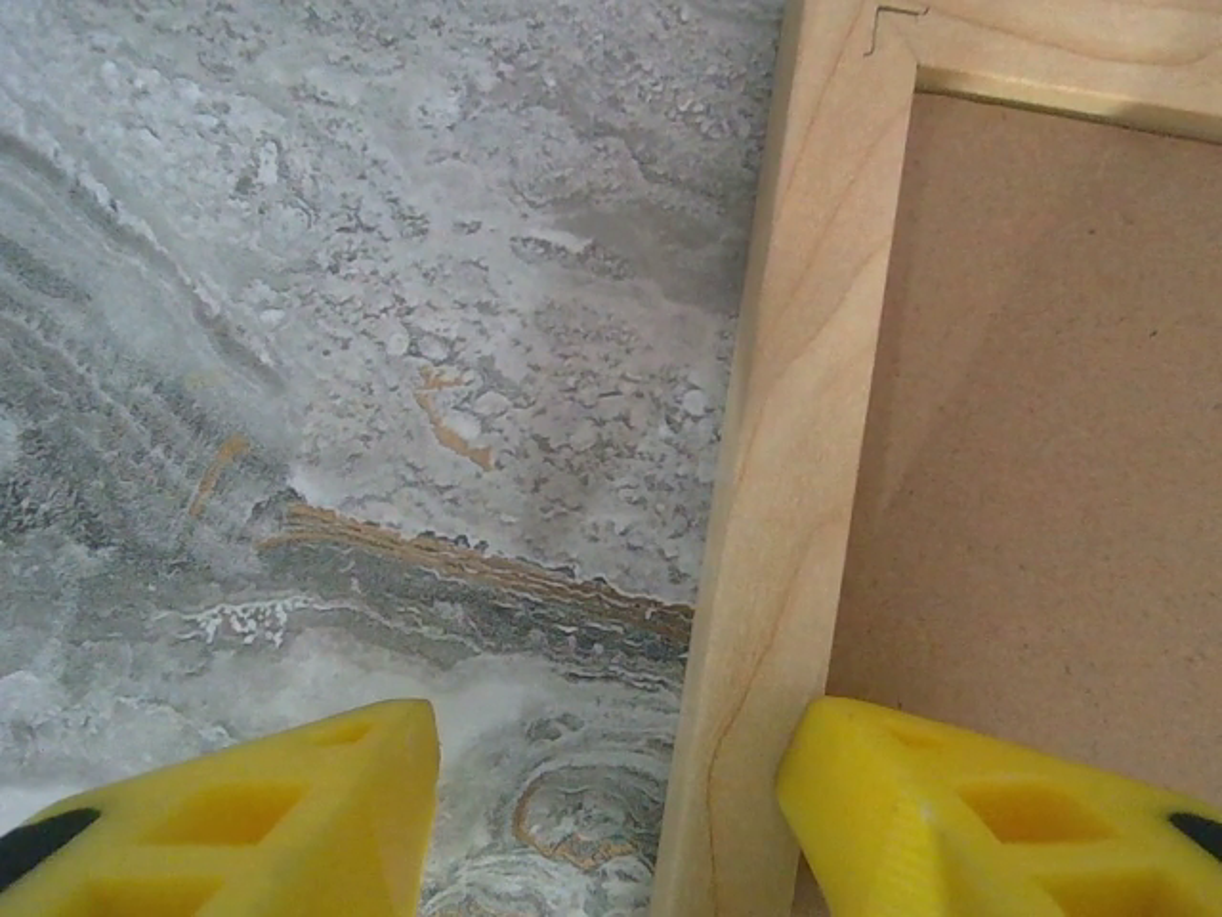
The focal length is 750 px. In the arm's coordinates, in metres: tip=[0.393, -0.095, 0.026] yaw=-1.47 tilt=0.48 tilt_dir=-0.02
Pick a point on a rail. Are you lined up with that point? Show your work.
Rail: pixel (783, 478)
Spot straight below the gripper: (625, 713)
Offset right in the picture ≈ 0.018 m
Offset up in the picture ≈ 0.032 m
Picture right, in the arm's axes = (cos(yaw), sin(yaw)) = (cos(-1.47), sin(-1.47)) = (0.101, -0.995)
Picture up, in the arm's axes = (-sin(yaw), cos(yaw)) = (0.995, 0.101)
Move = offset right · picture right + offset up · picture up = 0.018 · (0.101, -0.995) + 0.032 · (0.995, 0.101) = (0.034, -0.015) m
New position = tip + move = (0.393, -0.095) + (0.034, -0.015) = (0.427, -0.110) m
Distance to move = √(0.034² + (-0.015)²) = 0.037 m
Lined up (within 0.02 m)? 0.037 ≥ 0.02, so no
